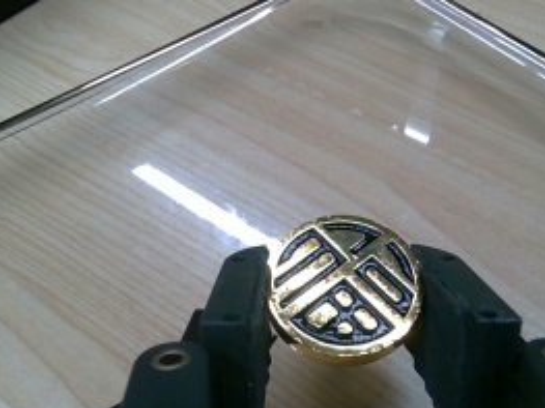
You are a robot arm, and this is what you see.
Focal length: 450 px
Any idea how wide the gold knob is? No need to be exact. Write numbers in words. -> three centimetres
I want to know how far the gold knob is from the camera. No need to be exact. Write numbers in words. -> nine centimetres
